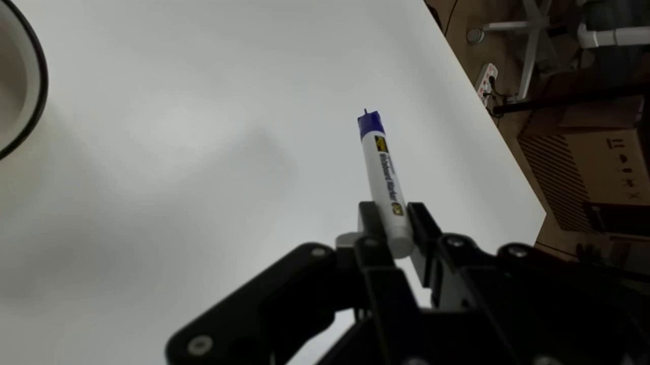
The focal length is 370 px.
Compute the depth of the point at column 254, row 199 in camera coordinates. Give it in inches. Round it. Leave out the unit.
13
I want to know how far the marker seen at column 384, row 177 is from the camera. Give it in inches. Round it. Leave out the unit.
7
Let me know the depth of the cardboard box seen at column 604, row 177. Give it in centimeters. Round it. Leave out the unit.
182
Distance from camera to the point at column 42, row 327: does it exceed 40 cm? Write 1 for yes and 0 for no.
0
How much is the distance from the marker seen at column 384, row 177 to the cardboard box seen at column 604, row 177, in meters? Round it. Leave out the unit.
2.11
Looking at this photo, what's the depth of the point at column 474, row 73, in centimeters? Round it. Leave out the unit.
170
